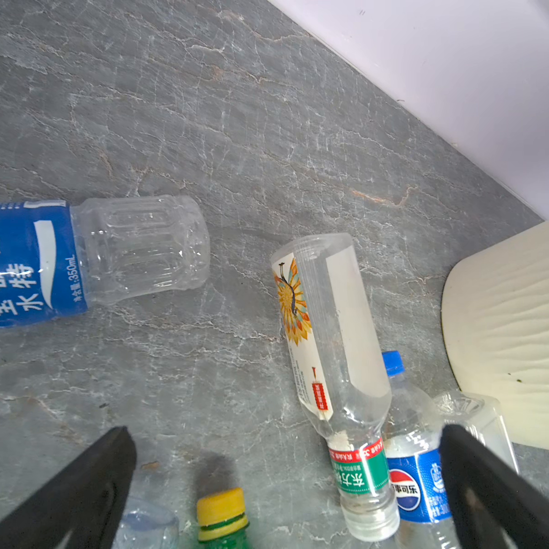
Drag the white-capped blue-labelled bottle at (22,261) horizontally toward the nearest side edge of the frame. Which of its sides is at the back, left or right? right
If the yellow cap at (220,508) were exchanged with the white-capped blue-labelled bottle at (22,261), would the yellow cap at (220,508) have to travel rightward in the camera's view? no
If someone viewed this photo upside down, would the yellow cap at (220,508) look higher than the white-capped blue-labelled bottle at (22,261) to them? yes
